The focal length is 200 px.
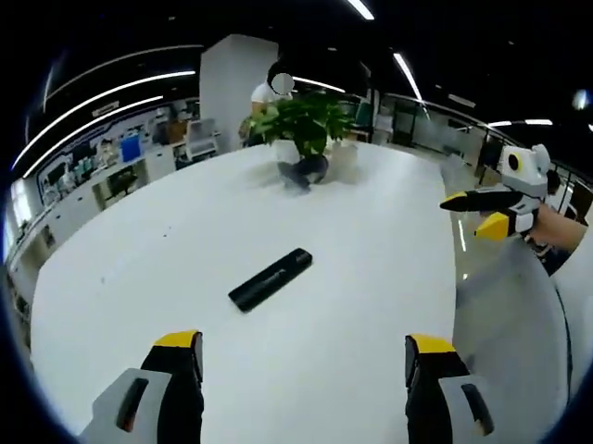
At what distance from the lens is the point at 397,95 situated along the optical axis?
3804mm

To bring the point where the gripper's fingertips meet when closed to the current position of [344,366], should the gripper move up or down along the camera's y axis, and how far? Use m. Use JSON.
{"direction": "down", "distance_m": 0.104}

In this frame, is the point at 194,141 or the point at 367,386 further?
the point at 194,141

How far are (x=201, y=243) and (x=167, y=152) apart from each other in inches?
90.39

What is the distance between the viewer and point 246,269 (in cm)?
32.0

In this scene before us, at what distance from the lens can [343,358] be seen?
0.204 metres

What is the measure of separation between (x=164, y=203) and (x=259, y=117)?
1.421 ft

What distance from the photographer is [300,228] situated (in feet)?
1.370

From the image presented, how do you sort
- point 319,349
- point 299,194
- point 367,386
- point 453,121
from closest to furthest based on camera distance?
point 367,386
point 319,349
point 299,194
point 453,121

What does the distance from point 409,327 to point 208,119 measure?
2.867 meters

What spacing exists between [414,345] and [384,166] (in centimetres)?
94.8

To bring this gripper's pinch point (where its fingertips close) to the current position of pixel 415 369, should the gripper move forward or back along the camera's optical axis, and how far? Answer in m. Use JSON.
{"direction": "back", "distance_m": 0.059}

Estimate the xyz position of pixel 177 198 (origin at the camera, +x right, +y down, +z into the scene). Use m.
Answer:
(-0.437, -0.134, 0.550)

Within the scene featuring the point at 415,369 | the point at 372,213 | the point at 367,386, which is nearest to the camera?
the point at 415,369

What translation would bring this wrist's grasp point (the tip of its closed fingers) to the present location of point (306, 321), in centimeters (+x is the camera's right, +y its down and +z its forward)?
(0.2, 6.2, 12.4)

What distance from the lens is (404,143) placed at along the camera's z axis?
4.492 meters

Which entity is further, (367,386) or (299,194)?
(299,194)

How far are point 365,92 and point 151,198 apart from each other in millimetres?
1874

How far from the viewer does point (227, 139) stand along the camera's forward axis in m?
2.358

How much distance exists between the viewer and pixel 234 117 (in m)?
2.183

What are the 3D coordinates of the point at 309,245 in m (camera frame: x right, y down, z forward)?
(0.005, 0.015, 0.374)

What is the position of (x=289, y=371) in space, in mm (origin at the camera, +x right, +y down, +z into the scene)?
(-20, 157, 191)

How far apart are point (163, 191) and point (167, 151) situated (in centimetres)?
183.1

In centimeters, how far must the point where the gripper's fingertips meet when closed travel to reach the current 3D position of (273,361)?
12.9

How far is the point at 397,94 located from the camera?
377.2cm

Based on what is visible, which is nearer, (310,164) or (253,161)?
(310,164)

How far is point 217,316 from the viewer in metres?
0.242
